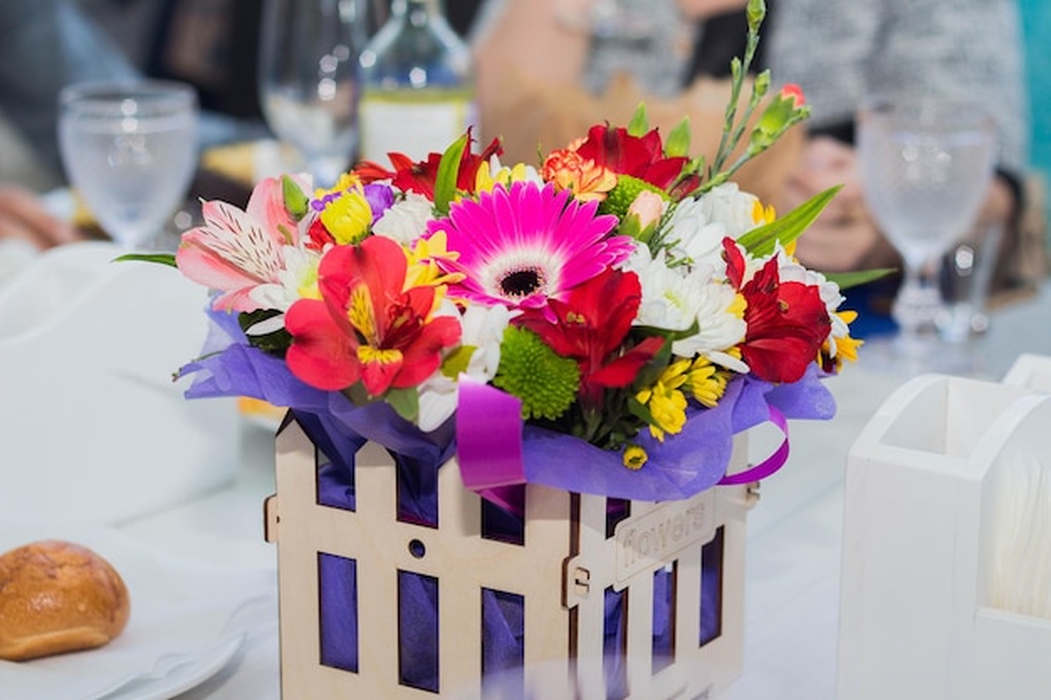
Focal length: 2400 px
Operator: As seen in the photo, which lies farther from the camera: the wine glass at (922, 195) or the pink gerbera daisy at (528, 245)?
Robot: The wine glass
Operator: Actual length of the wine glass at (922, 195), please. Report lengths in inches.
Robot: Roughly 7.5 inches
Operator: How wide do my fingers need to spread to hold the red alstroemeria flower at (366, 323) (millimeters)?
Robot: Roughly 68 millimeters
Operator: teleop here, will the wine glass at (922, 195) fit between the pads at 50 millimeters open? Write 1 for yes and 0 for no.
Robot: 0
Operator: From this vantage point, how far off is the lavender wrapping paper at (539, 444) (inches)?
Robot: Roughly 39.4 inches
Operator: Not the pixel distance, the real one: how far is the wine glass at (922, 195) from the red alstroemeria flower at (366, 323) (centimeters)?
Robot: Roughly 86.7 centimeters
